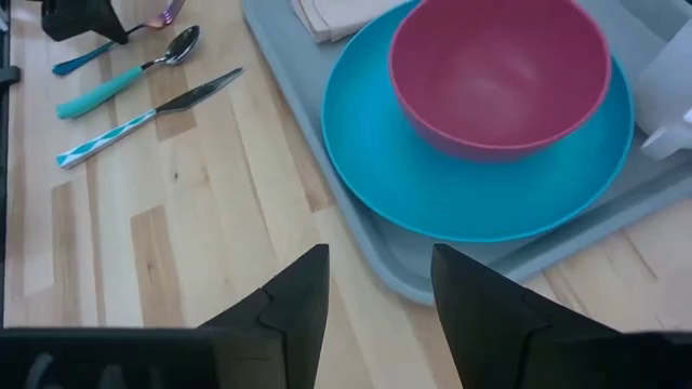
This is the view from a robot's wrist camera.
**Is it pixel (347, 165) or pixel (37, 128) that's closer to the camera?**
pixel (347, 165)

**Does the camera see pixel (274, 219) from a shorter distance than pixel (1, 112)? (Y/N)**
Y

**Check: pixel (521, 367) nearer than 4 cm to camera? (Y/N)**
N

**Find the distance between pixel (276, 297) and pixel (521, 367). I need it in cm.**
roughly 4.7 cm

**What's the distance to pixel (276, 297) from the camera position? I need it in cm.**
roughly 7.0 cm

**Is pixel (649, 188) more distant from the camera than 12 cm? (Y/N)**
Y

